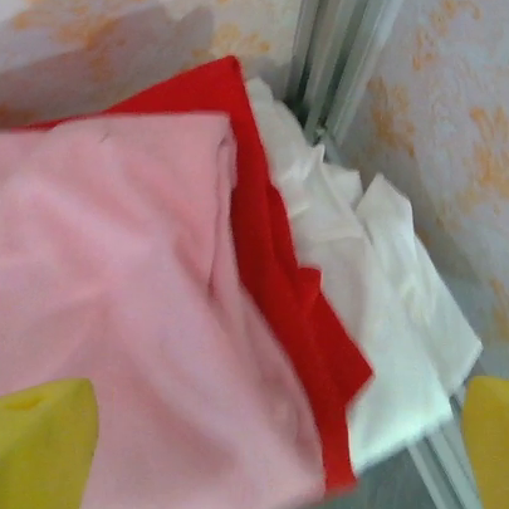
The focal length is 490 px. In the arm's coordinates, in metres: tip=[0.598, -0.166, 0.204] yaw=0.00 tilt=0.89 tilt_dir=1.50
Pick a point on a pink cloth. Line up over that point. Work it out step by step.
Pink cloth: at (67, 250)
Where the gripper would land: (261, 418)
Gap right in the picture ≈ -0.072 m
Gap up in the picture ≈ 0.058 m
Picture right, in the arm's axes = (cos(yaw), sin(yaw)) = (cos(0.00), sin(0.00)) = (1.000, 0.000)
Picture up, in the arm's axes = (-sin(yaw), cos(yaw)) = (0.000, 1.000)
Move = gap right × picture right + gap up × picture up = -0.072 × (1.000, 0.000) + 0.058 × (0.000, 1.000) = (-0.072, 0.058) m
Target = tip + move = (0.598, -0.166) + (-0.072, 0.058) = (0.526, -0.108) m
Length of the move = √((-0.072)² + 0.058²) = 0.092 m
Lined up to begin with (within 0.02 m)? 0.092 ≥ 0.02, so no
